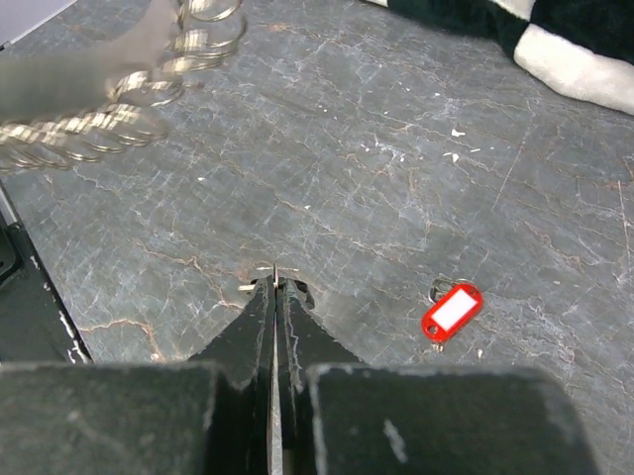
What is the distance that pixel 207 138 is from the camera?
406mm

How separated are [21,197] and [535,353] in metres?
0.470

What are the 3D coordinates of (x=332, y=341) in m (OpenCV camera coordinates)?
(0.003, 0.022, 0.092)

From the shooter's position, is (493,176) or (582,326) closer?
(582,326)

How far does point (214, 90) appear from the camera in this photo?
433 millimetres

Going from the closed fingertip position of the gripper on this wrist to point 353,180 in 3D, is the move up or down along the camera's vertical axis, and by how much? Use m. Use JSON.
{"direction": "up", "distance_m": 0.065}

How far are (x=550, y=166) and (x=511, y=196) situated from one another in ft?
0.133

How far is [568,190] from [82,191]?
16.59 inches

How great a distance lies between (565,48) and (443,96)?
94 mm

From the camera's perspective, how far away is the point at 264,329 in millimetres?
96

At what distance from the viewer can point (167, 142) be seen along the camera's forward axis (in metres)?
0.411

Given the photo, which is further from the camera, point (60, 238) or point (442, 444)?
point (60, 238)

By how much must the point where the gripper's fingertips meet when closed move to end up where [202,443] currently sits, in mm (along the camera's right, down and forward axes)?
(6, -2, -118)

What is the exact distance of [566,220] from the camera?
0.328 meters

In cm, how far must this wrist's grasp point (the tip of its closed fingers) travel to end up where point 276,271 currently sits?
19.0

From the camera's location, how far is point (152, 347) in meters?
0.322

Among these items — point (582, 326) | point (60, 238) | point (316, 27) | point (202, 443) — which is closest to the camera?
point (202, 443)

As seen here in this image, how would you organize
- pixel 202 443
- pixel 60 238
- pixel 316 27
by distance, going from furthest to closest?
pixel 316 27 → pixel 60 238 → pixel 202 443

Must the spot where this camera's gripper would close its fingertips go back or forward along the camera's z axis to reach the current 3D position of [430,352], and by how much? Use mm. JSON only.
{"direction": "forward", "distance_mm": 150}

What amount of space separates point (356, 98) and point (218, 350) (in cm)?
35.8

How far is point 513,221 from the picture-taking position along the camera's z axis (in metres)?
0.332

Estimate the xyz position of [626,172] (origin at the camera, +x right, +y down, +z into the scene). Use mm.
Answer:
(230, -49, 338)

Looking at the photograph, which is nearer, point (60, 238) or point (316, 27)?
point (60, 238)

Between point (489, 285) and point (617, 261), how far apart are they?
86mm

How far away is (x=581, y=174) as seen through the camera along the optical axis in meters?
0.342

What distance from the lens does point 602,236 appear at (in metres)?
0.319

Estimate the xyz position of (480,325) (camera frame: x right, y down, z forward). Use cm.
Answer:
(11.1, 6.0, 30.2)
